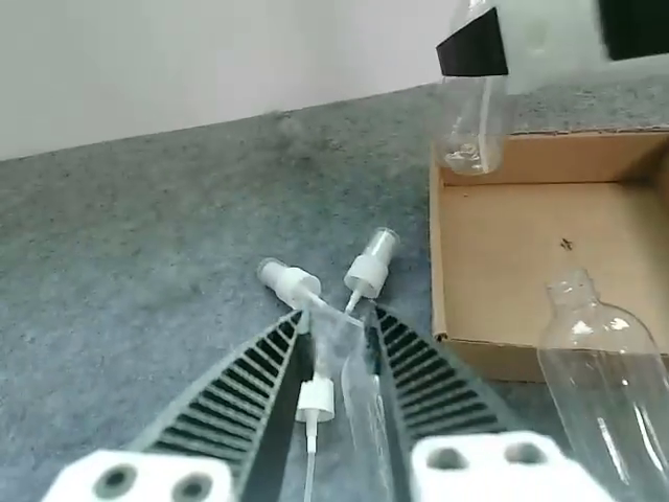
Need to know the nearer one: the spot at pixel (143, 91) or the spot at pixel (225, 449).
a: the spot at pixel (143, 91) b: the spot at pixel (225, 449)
b: the spot at pixel (225, 449)
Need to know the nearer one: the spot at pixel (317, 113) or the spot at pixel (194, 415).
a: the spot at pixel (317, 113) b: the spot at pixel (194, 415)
b: the spot at pixel (194, 415)
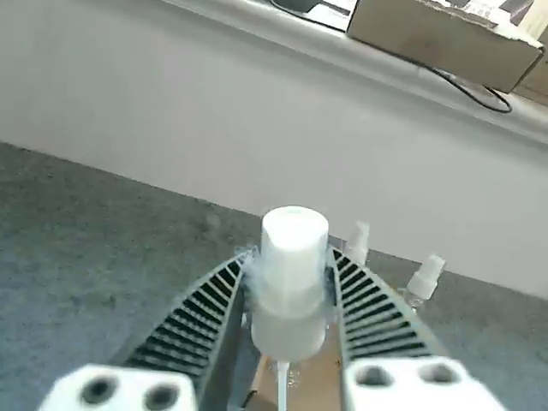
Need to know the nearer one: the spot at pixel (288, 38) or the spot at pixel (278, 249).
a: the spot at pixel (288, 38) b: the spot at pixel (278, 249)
b: the spot at pixel (278, 249)
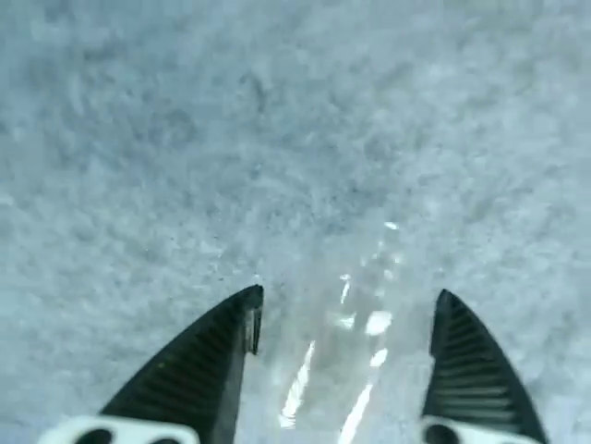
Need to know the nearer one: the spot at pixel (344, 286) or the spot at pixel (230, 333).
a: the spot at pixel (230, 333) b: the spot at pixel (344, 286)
a: the spot at pixel (230, 333)
